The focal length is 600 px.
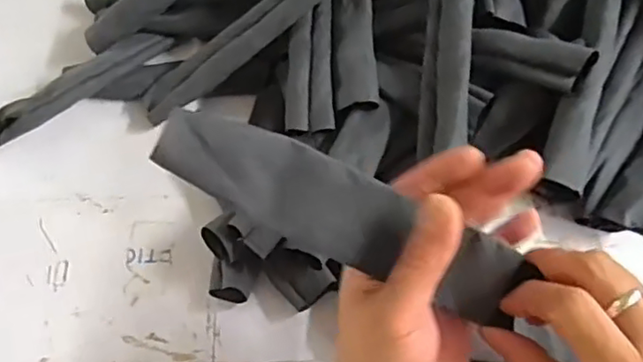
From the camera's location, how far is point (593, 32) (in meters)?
0.443

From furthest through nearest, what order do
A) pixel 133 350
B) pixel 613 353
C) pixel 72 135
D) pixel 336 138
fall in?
1. pixel 72 135
2. pixel 336 138
3. pixel 133 350
4. pixel 613 353

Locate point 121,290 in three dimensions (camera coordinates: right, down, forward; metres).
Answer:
(-0.147, 0.081, 0.433)

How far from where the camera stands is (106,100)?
52.2cm

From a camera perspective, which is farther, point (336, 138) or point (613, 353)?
point (336, 138)

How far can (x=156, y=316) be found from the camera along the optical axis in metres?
0.424

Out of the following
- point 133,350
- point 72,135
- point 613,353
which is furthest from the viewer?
point 72,135

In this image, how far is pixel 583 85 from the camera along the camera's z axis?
42.4 cm

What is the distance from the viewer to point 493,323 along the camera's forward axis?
12.38 inches

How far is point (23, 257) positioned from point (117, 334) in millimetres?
100

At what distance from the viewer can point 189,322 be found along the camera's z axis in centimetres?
42.2

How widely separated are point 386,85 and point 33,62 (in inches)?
13.33

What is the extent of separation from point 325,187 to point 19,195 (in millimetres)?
304

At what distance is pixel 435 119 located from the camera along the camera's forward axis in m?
0.439

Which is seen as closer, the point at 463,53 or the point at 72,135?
the point at 463,53

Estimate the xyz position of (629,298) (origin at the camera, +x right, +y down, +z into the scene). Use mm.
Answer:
(133, 51, 281)

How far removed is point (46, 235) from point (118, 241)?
0.058m

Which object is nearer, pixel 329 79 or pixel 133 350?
pixel 133 350

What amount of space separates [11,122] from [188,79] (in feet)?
0.479

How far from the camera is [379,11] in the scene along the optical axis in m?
0.493

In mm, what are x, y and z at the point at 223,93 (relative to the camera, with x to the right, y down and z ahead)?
(-87, -77, 521)

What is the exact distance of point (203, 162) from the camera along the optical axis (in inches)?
10.98

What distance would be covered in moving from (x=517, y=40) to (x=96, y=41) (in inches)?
13.66
